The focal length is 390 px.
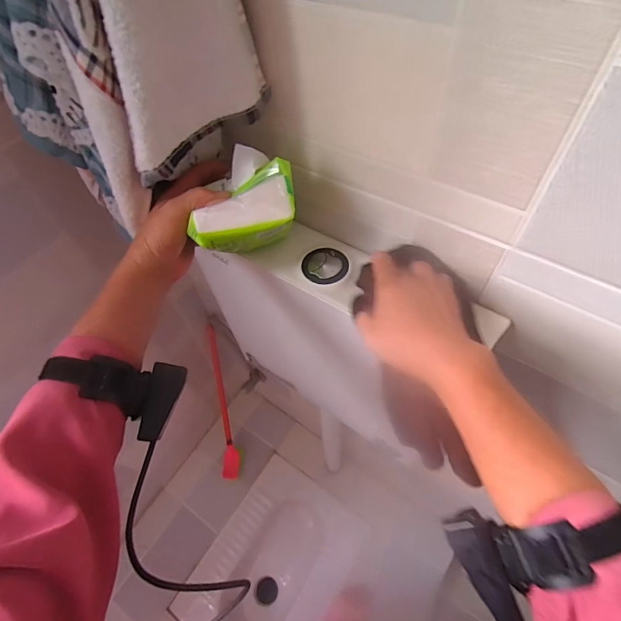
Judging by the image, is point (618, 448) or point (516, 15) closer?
point (516, 15)

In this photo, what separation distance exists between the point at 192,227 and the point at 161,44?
5.57 inches

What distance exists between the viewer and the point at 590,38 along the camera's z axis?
0.719 ft

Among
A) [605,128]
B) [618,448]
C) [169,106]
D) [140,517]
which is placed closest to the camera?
[605,128]

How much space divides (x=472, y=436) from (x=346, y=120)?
11.31 inches

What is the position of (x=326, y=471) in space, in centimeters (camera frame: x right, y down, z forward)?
(5.1, 53.2, 127.6)

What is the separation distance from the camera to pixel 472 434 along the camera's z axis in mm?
287

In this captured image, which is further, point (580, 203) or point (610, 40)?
point (580, 203)

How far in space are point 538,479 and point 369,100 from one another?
0.313 m

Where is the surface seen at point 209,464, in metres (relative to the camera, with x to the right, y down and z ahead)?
(-0.341, 0.520, 1.295)

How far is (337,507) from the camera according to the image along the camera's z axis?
1.236 metres

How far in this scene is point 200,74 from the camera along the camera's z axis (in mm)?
321

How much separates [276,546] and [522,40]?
1.405 m

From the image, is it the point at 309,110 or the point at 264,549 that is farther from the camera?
the point at 264,549

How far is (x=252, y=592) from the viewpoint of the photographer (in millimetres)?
1205

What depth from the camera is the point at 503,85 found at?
0.848ft

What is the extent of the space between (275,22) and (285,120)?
0.276 feet

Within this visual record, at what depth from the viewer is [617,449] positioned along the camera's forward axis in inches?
17.86

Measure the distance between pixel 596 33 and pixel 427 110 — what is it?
10.7cm

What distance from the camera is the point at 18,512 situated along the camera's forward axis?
0.246 meters

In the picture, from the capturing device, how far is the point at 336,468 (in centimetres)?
127.2

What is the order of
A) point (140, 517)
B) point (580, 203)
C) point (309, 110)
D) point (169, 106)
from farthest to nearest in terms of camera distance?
point (140, 517) > point (309, 110) > point (169, 106) > point (580, 203)

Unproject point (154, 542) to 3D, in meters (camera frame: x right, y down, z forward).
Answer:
(-0.491, 0.727, 1.202)
